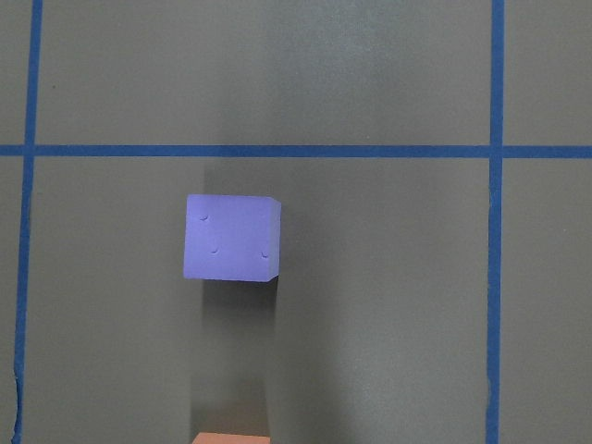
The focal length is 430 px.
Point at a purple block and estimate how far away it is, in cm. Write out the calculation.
Location: (231, 230)
Edges: (231, 279), (234, 196)
Size in pixels = sqrt((234 - 231)**2 + (279 - 196)**2) = 83 px
Actual size ~ 5.9 cm
Depth = focal length * actual size / size in pixels = 430 * 5.9 / 83 = 30.6 cm
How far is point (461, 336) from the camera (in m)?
0.342
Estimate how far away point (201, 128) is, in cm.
36.7
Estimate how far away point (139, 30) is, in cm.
37.5
